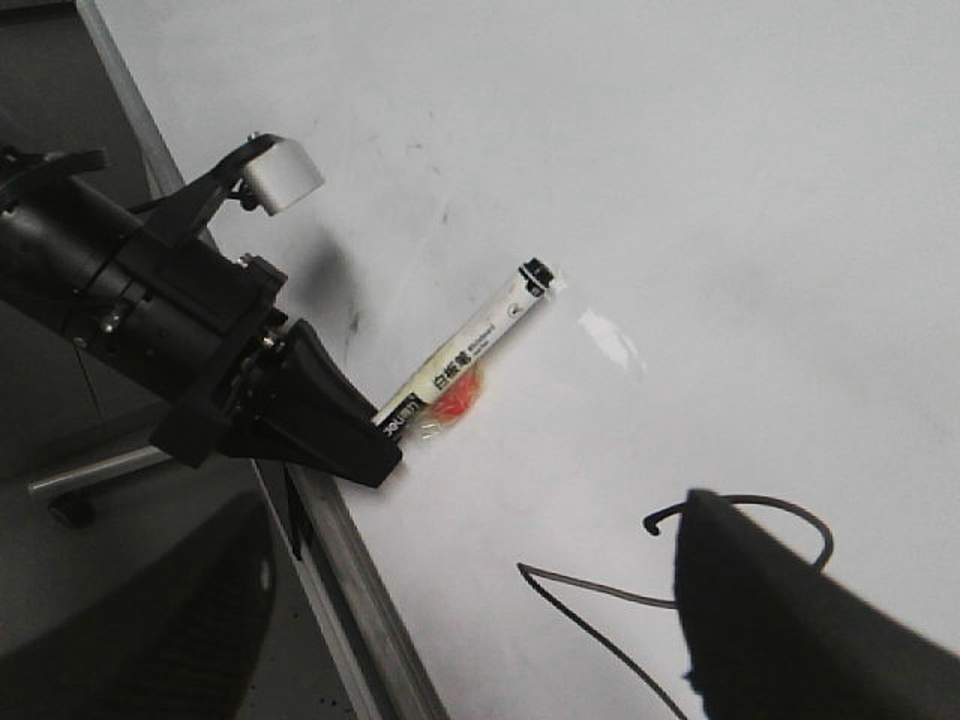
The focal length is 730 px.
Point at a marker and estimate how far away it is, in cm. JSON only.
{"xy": [528, 285], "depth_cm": 30.6}
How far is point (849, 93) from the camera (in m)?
0.271
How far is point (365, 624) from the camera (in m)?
0.331
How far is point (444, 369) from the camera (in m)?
0.317
